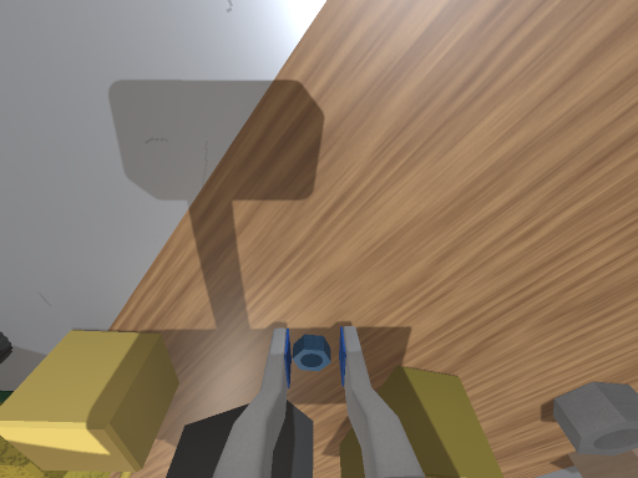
Of the point at column 626, row 36 and the block at column 431, row 427, which one is farther from the camera? -> block at column 431, row 427
What's the depth of the cube at column 92, row 402 in this frame? Use centimeters. Leave out the unit. -> 10
Please tell me the depth of the nut at column 312, row 346 as seen from the camera. Use centimeters. Leave out the unit. -> 13
